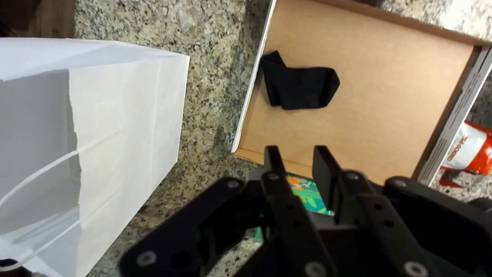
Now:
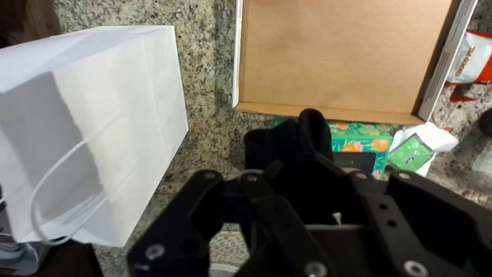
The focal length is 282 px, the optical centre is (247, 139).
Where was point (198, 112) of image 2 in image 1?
[192, 145]
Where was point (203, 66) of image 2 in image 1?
[209, 100]
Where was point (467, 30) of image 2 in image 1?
[464, 121]
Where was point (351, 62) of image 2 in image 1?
[354, 129]
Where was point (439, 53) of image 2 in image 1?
[437, 138]
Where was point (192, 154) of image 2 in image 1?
[174, 188]
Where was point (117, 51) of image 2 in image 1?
[134, 67]
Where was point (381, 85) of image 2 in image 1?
[378, 157]
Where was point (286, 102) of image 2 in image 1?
[284, 154]
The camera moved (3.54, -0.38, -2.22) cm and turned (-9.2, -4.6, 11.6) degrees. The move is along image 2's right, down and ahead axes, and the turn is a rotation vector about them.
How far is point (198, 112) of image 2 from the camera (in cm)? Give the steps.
Match in image 1: (192, 145)
Lens distortion: small
With the camera's turn undone = (192, 145) rotated by (9.2, 4.6, -11.6) degrees = (213, 109)
Parallax in x = 213 - 198 = 15 px
Pixels from centre = 213 - 247 = -34 px
Depth = (focal length * move right - pixels from centre * move ahead) / parallax = (282 * 3.54 - (-34) * (-2.22)) / 15 = (998.28 - 75.48) / 15 = 922.8 / 15 = 61.5 cm
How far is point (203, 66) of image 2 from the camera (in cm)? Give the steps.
Match in image 1: (209, 100)
Lens distortion: small
With the camera's turn undone = (209, 100) rotated by (9.2, 4.6, -11.6) degrees = (219, 60)
Parallax in x = 219 - 203 = 16 px
Pixels from centre = 219 - 247 = -28 px
Depth = (focal length * move right - pixels from centre * move ahead) / parallax = (282 * 3.54 - (-28) * (-2.22)) / 16 = (998.28 - 62.16) / 16 = 936.12 / 16 = 58.5 cm
